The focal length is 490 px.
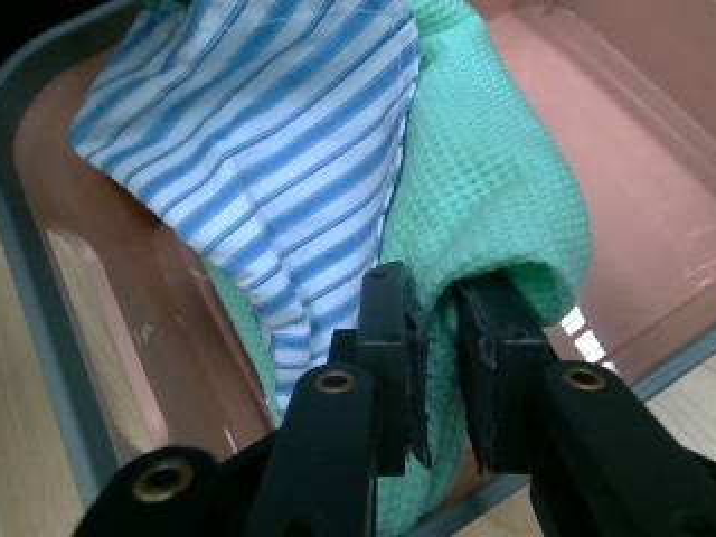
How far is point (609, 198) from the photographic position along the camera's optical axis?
0.703ft

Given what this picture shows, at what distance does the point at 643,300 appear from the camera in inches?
7.64

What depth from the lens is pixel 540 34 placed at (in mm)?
254

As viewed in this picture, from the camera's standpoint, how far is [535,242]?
0.253 ft

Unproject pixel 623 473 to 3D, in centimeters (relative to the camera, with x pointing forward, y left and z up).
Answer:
(4.8, -2.7, -2.1)

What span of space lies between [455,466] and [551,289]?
0.037 metres

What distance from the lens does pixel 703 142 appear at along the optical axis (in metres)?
0.214

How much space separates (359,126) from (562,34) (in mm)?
197

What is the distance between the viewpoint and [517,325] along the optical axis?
71 millimetres

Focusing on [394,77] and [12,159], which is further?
[12,159]

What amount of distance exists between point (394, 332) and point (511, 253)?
2.3cm

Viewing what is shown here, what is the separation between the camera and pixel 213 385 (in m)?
0.205

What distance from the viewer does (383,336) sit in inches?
2.83

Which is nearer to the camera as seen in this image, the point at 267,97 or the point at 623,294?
the point at 267,97

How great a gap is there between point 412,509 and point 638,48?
0.797 feet

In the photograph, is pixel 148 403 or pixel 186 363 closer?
pixel 148 403

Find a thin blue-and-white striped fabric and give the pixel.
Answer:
(251,135)

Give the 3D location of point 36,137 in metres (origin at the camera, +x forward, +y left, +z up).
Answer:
(0.172, 0.109, 0.045)
